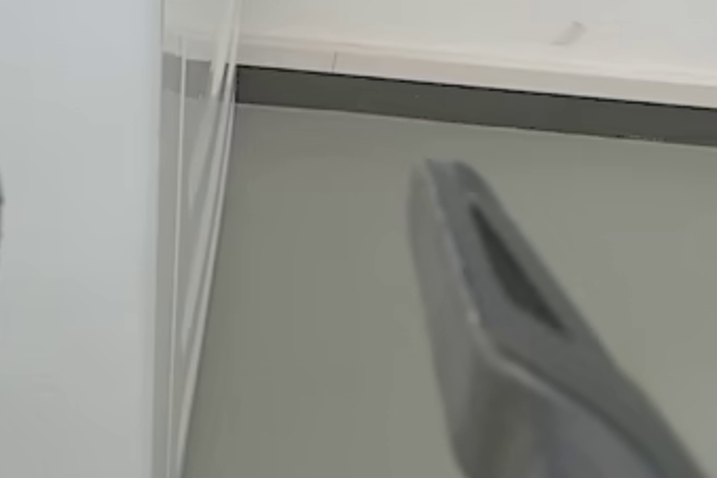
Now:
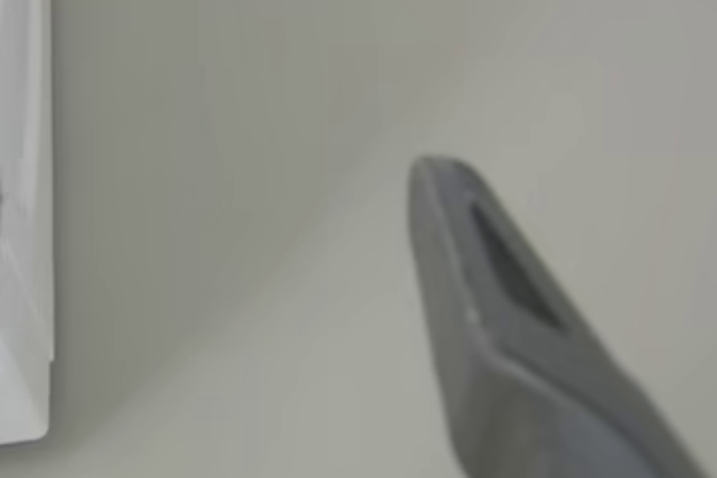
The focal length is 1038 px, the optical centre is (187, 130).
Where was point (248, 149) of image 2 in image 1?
[375, 444]
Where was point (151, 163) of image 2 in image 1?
[282, 433]
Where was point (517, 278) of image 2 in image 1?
on the gripper
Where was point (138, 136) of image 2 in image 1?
[275, 403]
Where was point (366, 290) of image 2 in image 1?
out of view
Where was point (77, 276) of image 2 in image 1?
out of view
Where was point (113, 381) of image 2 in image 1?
out of view
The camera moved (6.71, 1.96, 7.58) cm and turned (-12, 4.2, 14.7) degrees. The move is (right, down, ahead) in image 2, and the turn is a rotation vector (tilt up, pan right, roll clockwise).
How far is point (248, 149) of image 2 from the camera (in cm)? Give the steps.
Same point in image 1: (375, 444)
Lens distortion: small
Corrected for the turn = (375, 444) rotated by (12, -4.2, -14.7) degrees = (336, 173)
Disparity in x = 336 - 248 = 88 px
Pixels from centre = 336 - 187 = 149 px
Depth = (focal length * move right - pixels from centre * move ahead) / disparity = (1038 * 6.71 - 149 * 7.58) / 88 = (6964.98 - 1129.42) / 88 = 5835.56 / 88 = 66.3 cm
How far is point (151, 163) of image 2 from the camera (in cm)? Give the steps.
Same point in image 1: (282, 433)
Lens distortion: small
Corrected for the turn = (282, 433) rotated by (12, -4.2, -14.7) degrees = (248, 186)
Disparity in x = 248 - 151 = 97 px
Pixels from centre = 248 - 187 = 61 px
Depth = (focal length * move right - pixels from centre * move ahead) / disparity = (1038 * 6.71 - 61 * 7.58) / 97 = (6964.98 - 462.38) / 97 = 6502.6 / 97 = 67.0 cm
